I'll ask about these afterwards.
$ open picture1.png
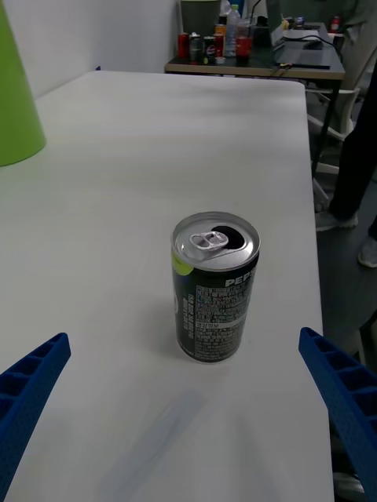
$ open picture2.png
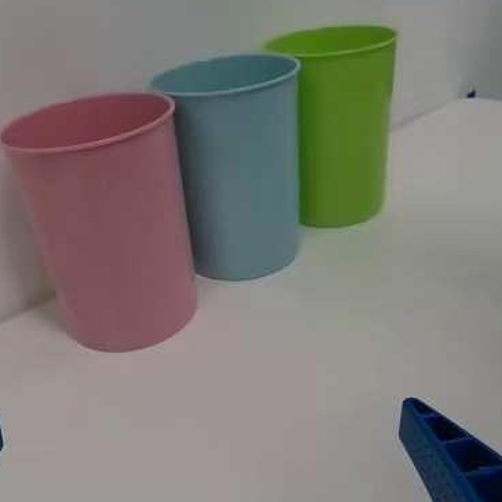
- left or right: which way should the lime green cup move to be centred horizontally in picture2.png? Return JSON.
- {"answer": "left"}
